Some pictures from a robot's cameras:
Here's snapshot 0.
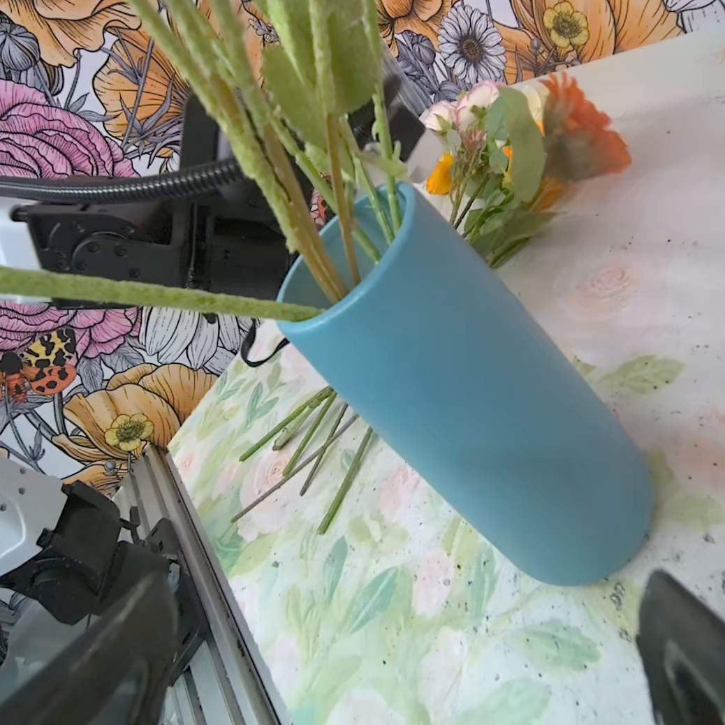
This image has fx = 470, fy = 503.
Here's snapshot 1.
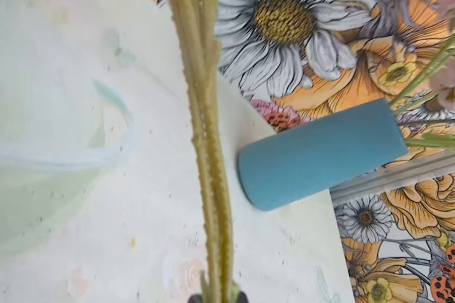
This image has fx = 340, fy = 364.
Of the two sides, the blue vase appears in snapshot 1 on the right.
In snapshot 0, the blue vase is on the right.
